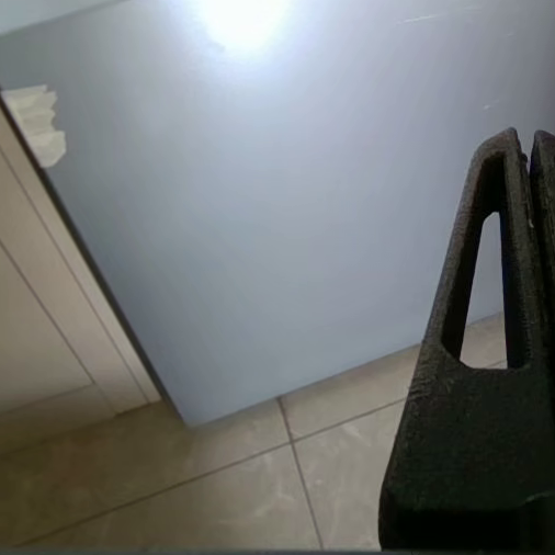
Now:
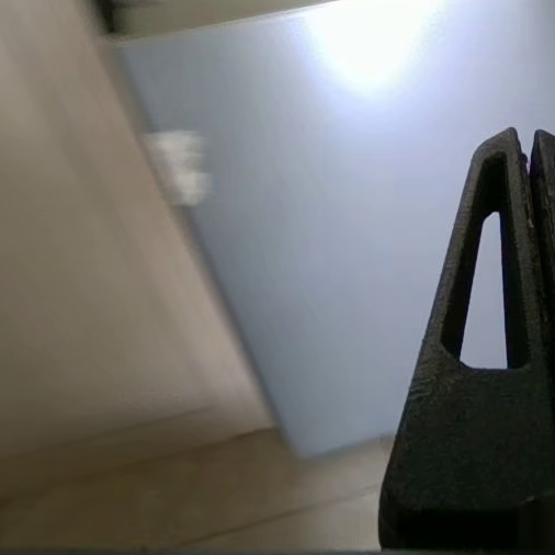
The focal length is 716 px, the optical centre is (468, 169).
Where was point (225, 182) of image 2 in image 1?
[84, 140]
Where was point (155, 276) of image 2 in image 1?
[20, 250]
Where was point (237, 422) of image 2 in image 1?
[120, 399]
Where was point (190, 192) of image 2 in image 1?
[45, 153]
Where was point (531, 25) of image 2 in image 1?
out of view
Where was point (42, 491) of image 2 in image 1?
out of view
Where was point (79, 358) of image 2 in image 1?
out of view
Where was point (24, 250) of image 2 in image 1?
out of view
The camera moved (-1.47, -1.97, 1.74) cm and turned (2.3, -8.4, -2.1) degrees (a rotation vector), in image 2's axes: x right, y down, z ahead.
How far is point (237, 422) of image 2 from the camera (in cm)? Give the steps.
In image 1: (120, 399)
Lens distortion: small
Without the rotation = (120, 399) rotated by (-2.3, 8.4, 2.1) degrees = (230, 406)
Parallax in y = 406 − 422 = -16 px
Pixels from centre = 406 − 169 = 237 px
Depth = (focal length × move down − pixels from centre × move ahead) / parallax = (716 × (-1.97) − 237 × 1.74) / (-16) = (-1410.52 − 412.38) / (-16) = -1822.9 / (-16) = 113.9 cm
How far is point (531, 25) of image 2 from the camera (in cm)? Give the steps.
In image 1: out of view, so can't triangulate
Estimated depth ≈ 71.2 cm
